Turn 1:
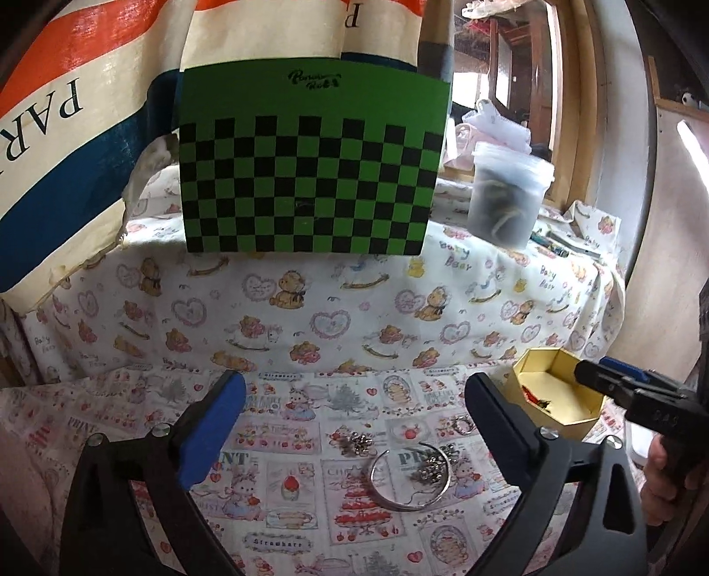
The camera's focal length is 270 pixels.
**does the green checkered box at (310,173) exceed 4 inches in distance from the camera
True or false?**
True.

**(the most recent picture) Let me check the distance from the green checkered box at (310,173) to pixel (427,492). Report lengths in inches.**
9.6 inches.

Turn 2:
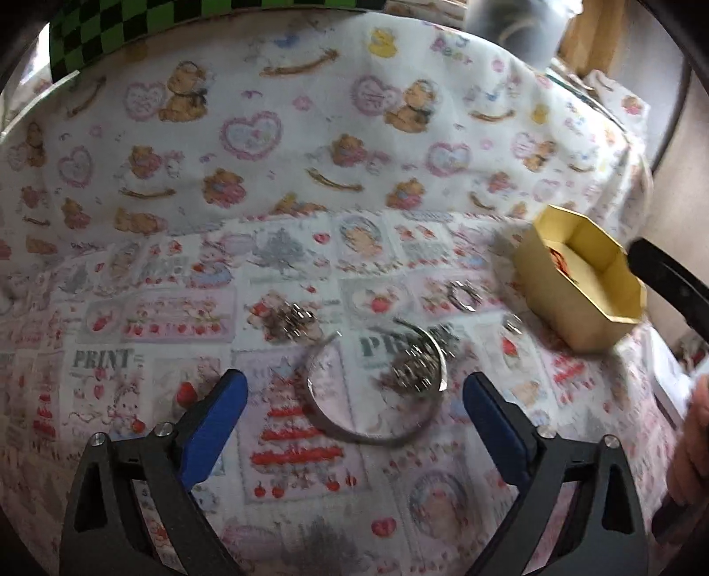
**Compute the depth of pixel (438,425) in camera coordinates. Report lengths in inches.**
4.5 inches.

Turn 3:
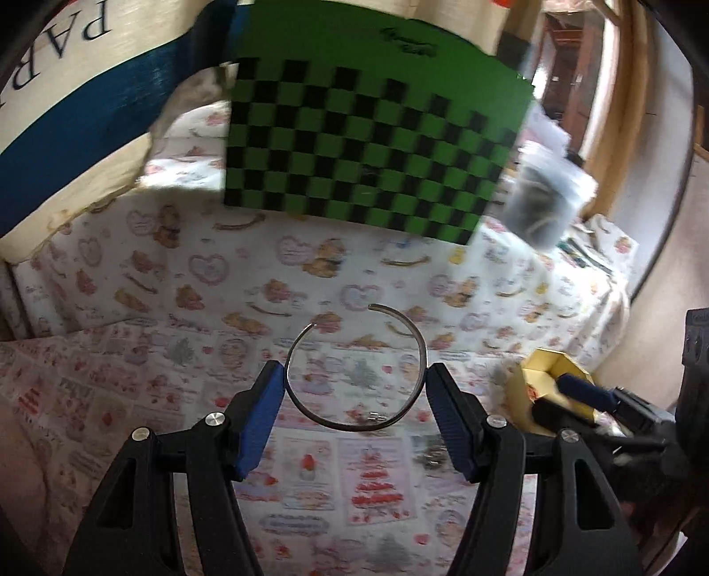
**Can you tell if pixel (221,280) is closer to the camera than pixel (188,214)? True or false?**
False.

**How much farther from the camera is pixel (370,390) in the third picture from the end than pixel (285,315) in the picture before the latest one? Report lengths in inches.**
4.7 inches.

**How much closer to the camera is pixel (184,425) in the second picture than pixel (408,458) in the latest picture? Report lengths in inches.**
4.9 inches.

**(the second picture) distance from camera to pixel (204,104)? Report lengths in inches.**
4.1 inches.

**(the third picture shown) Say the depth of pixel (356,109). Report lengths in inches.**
4.6 inches.

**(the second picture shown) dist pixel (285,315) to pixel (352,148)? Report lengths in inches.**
4.3 inches.

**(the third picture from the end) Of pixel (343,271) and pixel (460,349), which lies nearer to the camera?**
Pixel (343,271).

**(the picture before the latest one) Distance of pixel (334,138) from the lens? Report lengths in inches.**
5.7 inches.

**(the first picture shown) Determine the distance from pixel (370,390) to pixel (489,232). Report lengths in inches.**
8.0 inches.

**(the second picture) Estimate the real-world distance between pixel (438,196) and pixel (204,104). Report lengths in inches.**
7.0 inches.

